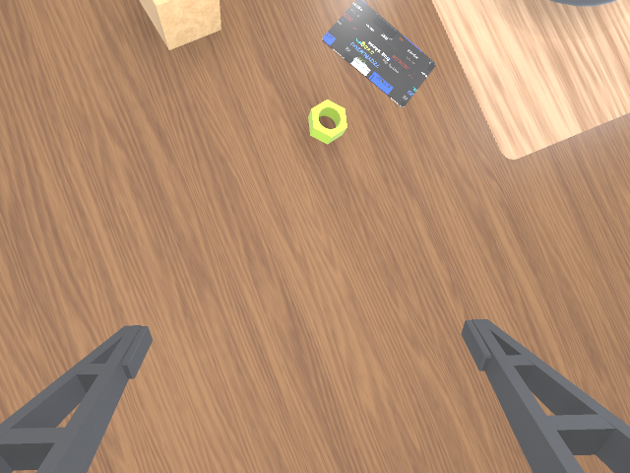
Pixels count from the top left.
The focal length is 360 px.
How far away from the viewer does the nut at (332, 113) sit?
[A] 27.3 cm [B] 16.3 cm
A
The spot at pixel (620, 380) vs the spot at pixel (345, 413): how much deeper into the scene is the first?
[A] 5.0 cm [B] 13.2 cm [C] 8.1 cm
A
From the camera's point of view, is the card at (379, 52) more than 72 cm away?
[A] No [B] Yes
A
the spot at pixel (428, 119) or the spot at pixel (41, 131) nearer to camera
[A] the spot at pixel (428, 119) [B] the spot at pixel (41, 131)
B
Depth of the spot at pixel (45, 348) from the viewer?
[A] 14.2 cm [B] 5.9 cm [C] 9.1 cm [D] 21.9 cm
D
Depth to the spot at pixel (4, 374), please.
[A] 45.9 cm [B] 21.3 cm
B
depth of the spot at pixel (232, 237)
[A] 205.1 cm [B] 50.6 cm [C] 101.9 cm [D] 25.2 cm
D
